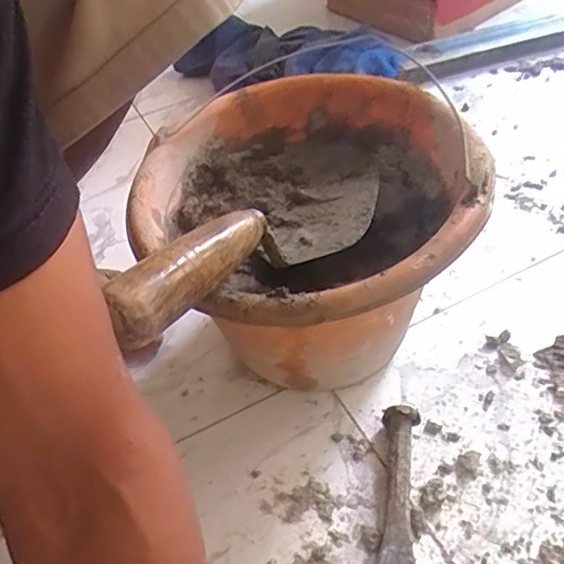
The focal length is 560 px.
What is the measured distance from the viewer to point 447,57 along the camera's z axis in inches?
28.27

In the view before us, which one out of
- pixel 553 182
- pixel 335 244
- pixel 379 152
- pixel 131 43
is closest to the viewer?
pixel 131 43

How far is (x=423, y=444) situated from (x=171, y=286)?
25.1cm

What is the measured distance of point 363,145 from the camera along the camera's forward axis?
47.3 cm

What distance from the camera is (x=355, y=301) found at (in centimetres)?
30.4

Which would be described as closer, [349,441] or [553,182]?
[349,441]

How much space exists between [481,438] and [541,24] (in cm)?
62.7

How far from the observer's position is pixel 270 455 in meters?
0.424

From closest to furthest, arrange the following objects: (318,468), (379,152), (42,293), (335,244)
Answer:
1. (42,293)
2. (335,244)
3. (318,468)
4. (379,152)

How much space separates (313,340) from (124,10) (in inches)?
8.66

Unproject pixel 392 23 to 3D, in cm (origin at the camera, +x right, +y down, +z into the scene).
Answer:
(16.7, -38.9, 85.1)

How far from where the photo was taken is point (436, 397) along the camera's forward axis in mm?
444

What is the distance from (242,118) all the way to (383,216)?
0.146 meters

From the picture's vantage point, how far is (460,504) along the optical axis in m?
0.387

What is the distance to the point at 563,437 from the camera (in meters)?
0.412

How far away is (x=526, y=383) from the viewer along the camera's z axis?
1.447ft

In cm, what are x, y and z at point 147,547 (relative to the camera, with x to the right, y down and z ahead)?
(-5.1, 10.0, 20.9)

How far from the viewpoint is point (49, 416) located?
19.5 cm

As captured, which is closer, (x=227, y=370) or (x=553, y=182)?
(x=227, y=370)

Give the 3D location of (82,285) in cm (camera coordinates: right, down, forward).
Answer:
(-7.5, 0.1, 20.9)

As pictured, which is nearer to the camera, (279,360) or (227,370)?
(279,360)

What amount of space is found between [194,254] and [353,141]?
24.0cm

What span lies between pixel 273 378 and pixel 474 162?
0.217 meters
